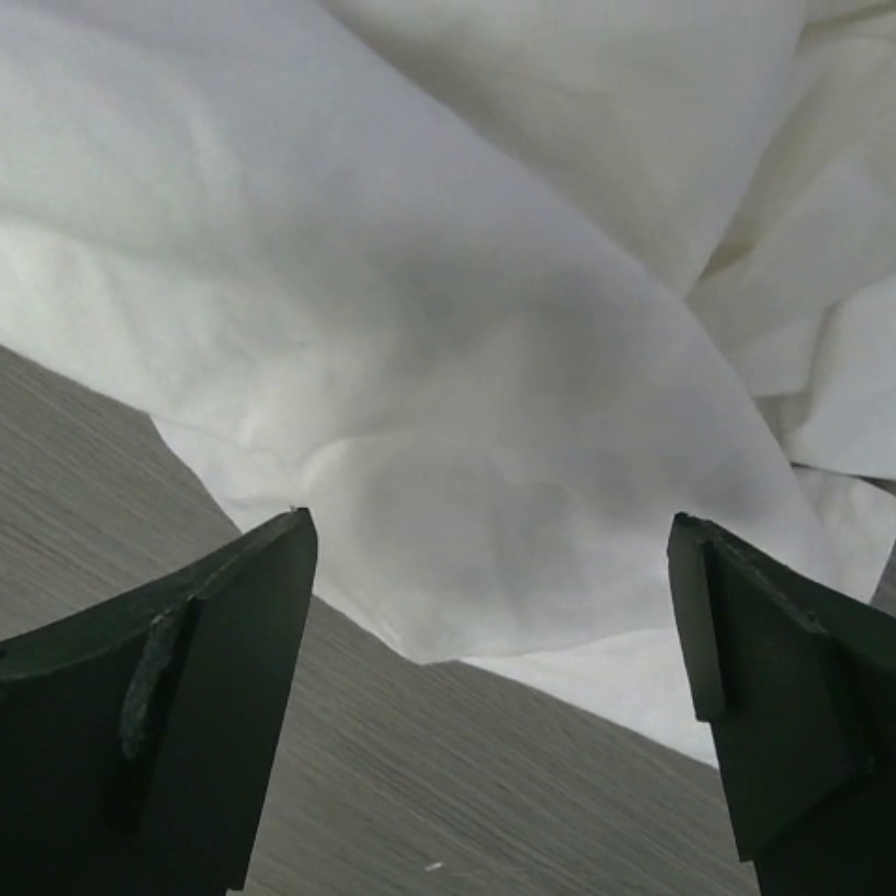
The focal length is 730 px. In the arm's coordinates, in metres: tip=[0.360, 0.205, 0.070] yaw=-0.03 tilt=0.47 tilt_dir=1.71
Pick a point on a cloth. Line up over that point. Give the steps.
Cloth: pixel (506, 284)
Going straight down, the gripper lands at: (502, 490)
Gap right in the picture ~ 0.001 m
Gap up in the picture ~ 0.048 m
Picture right, in the arm's axes = (cos(yaw), sin(yaw)) = (cos(-0.03), sin(-0.03)) = (1.000, -0.030)
Picture up, in the arm's axes = (-sin(yaw), cos(yaw)) = (0.030, 1.000)
Move = gap right * picture right + gap up * picture up = 0.001 * (1.000, -0.030) + 0.048 * (0.030, 1.000) = (0.002, 0.048) m
New position = tip + move = (0.360, 0.205) + (0.002, 0.048) = (0.362, 0.253) m
Distance to move = sqrt(0.002**2 + 0.048**2) = 0.048 m
Lined up already (within 0.02 m)? 0.048 >= 0.02, so no
